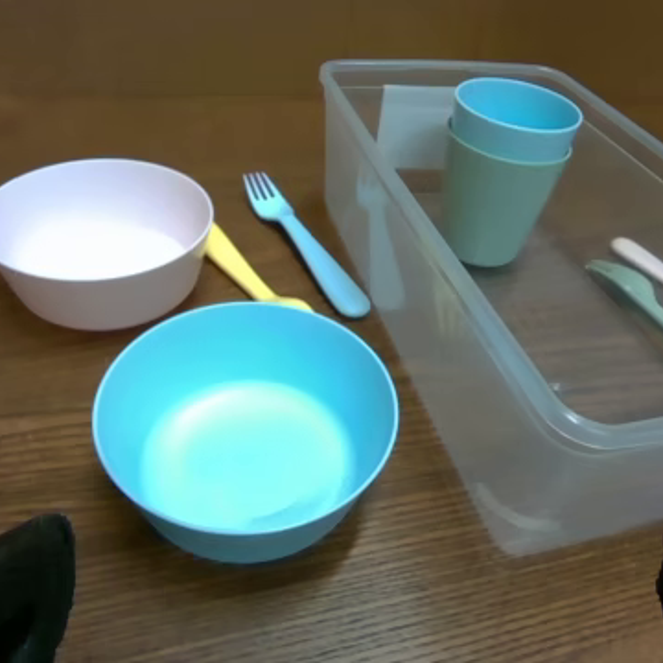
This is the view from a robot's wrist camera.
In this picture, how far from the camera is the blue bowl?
28.1 centimetres.
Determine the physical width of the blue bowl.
11.6 centimetres.
